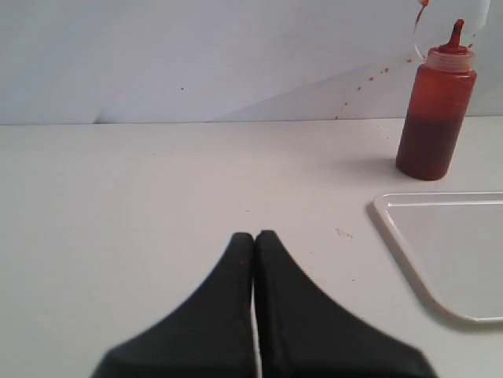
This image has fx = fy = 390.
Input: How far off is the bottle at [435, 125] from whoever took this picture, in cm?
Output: Close to 50.0cm.
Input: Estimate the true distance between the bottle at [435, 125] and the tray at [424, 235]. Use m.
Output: Straight line: 0.155m.
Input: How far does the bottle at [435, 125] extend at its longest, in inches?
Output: About 8.0in.
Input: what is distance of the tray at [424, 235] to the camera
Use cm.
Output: 42.7cm from the camera.
